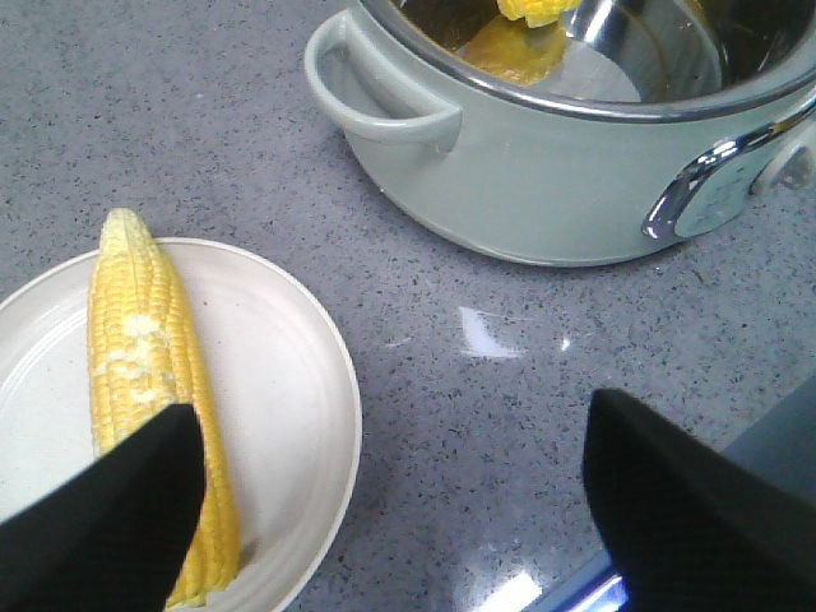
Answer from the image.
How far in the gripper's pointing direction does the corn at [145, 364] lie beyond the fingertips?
approx. 141 mm

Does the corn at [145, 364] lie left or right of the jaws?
left

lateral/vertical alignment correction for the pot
right 107 mm; up 44 mm

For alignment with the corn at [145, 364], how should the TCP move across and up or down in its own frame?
left 105 mm; down 63 mm

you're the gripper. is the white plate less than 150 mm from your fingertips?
no

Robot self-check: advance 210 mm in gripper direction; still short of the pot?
no

